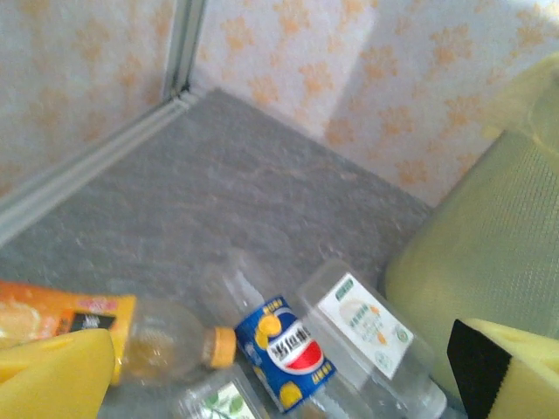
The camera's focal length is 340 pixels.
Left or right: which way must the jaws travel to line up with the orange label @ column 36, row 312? Left.
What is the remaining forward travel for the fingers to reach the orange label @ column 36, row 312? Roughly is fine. About 10 cm.
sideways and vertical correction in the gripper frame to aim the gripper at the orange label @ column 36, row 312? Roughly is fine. Left: 16 cm, down: 8 cm.
